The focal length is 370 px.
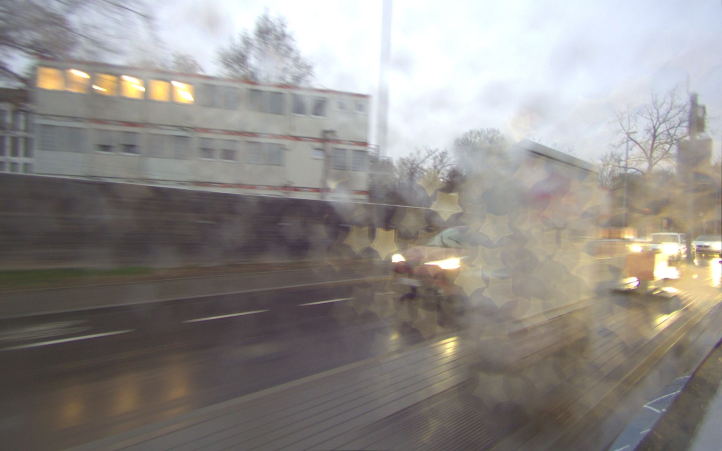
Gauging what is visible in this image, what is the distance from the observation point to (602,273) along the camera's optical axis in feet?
20.1

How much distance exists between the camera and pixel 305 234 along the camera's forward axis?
12.6 m

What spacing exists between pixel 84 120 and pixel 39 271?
46.3 feet

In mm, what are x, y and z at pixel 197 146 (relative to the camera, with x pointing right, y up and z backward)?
(-8514, 3888, -20094)

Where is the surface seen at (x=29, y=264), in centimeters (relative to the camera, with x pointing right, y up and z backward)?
(-701, -89, -801)

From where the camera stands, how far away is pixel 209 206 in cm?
1042

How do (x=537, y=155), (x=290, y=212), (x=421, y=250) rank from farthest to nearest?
(x=537, y=155)
(x=290, y=212)
(x=421, y=250)

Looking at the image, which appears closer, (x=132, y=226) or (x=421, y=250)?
(x=421, y=250)

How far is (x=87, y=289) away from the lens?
7.17 metres

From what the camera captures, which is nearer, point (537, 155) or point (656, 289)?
point (656, 289)

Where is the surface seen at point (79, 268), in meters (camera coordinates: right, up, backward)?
(-6.25, -1.04, -8.45)

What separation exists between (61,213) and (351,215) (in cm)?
849

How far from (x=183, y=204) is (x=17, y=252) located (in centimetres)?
348

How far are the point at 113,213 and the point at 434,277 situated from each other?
7.66 meters

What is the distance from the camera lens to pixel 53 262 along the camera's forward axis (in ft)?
27.1

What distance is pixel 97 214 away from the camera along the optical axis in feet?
28.8

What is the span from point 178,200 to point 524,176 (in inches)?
355

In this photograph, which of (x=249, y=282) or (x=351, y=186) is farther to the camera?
(x=351, y=186)

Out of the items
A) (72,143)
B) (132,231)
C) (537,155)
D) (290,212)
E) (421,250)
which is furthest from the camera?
(537,155)

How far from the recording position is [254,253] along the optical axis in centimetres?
1138

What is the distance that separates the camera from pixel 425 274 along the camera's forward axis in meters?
7.10

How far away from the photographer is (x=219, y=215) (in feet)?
35.1

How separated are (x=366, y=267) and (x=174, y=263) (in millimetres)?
5472
